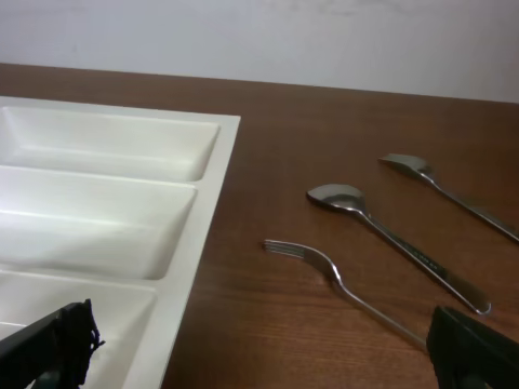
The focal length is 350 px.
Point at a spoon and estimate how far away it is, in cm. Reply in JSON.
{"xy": [334, 196], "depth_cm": 35.6}
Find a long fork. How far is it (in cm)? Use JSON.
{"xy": [313, 257], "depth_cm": 30.4}
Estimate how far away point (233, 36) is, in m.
0.550
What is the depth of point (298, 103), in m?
0.537
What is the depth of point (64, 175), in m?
0.300
